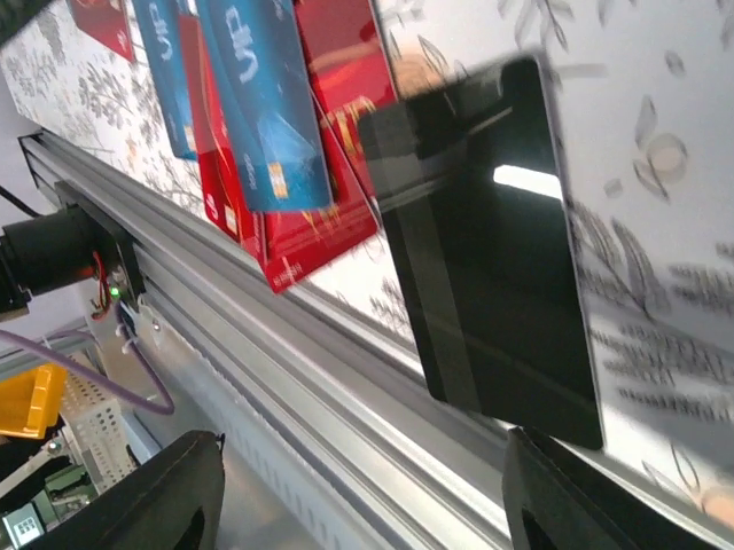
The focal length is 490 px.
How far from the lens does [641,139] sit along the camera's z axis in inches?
3.17

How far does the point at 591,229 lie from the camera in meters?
0.09

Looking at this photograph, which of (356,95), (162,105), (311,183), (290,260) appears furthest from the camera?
(162,105)

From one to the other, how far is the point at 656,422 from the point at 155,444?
0.63 meters

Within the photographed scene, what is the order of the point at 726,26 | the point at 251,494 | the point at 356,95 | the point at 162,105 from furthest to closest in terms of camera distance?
the point at 251,494, the point at 162,105, the point at 356,95, the point at 726,26

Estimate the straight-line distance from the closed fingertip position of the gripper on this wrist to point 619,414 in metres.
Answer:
0.05

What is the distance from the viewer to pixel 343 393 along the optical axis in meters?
0.19

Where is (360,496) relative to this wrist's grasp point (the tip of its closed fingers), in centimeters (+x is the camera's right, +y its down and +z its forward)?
(-0.3, 6.0, 11.3)

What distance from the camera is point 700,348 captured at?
0.09 meters

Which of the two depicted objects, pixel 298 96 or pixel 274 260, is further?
pixel 274 260

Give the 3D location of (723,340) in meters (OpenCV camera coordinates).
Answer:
(0.059, 0.011, 0.082)

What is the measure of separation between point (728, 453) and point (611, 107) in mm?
65

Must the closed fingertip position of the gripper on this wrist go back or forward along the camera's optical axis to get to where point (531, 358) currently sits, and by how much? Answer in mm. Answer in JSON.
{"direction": "forward", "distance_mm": 18}

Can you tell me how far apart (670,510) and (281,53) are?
5.77 inches

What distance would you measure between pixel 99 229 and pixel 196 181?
0.657 feet

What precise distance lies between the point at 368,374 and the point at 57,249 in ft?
1.08

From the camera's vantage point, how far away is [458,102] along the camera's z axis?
0.10m

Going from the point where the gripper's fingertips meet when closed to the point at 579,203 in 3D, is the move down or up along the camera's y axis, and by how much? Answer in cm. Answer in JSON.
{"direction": "up", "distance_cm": 4.8}

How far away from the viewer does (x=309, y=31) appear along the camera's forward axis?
13.0cm

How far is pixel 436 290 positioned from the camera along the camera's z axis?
0.13 metres

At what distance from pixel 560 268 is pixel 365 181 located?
58mm

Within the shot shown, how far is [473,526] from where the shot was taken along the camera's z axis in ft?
0.50

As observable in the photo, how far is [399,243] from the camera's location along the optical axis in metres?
0.13

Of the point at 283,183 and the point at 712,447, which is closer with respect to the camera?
the point at 712,447

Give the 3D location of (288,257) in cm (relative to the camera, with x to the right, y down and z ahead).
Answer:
(-3.0, -0.7, 18.4)

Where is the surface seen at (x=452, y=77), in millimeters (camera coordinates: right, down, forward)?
(18, -42, 104)

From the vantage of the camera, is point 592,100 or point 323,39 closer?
point 592,100
